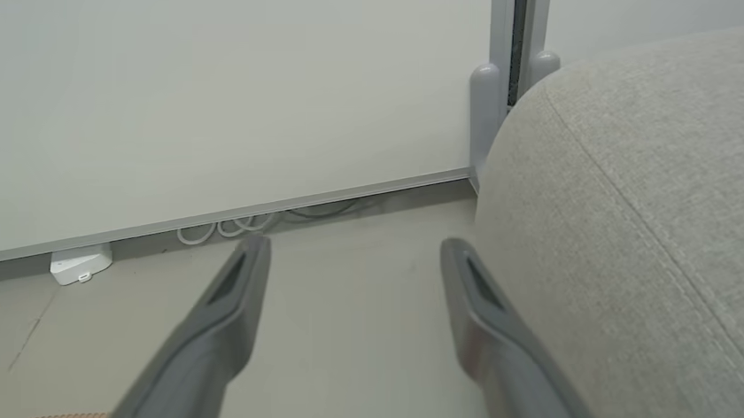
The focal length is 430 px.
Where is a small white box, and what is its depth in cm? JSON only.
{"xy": [81, 262], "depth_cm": 72.7}
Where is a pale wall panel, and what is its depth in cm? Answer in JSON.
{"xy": [151, 44], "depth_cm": 51.6}
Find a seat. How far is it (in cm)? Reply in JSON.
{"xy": [724, 221], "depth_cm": 17.4}
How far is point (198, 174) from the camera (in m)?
0.64
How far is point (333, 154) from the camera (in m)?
0.64
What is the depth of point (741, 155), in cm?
19.1
